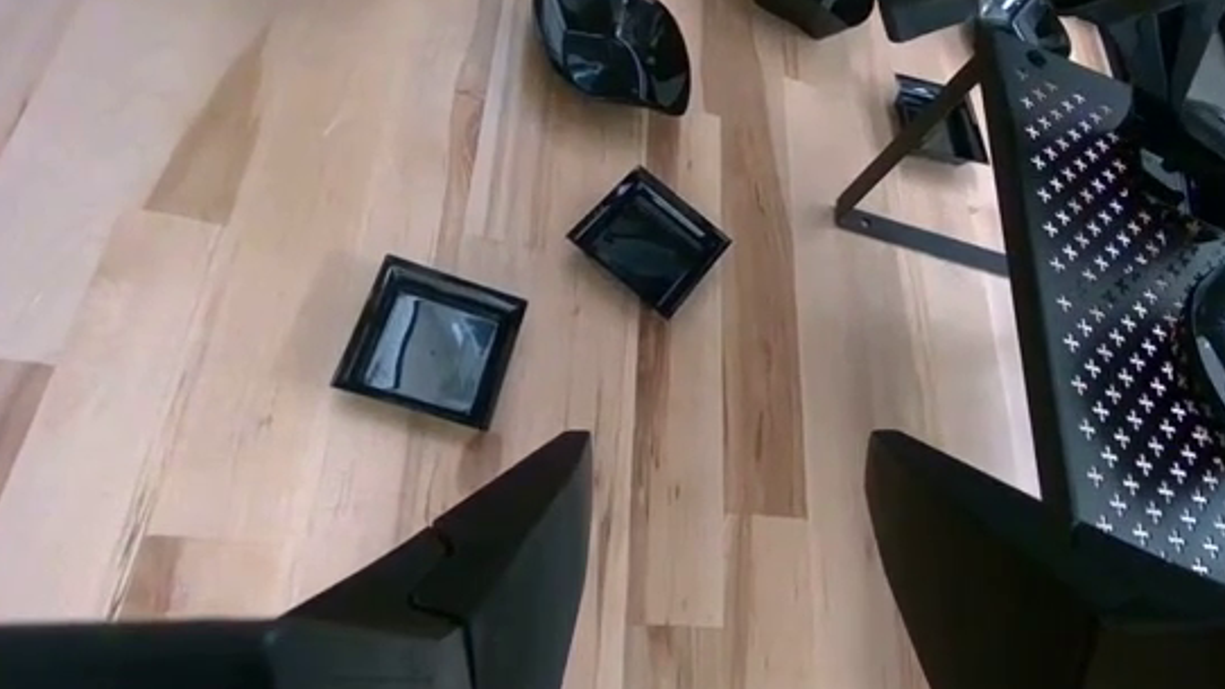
1. the square mini plate at [428, 351] how wide
(in centimeters) No need to be exact.
My estimate is 6 cm.
2. Could you estimate how far the square mini plate at [428, 351] is from the camera? (in centimeters) No need to be exact.
Depth: 30 cm.
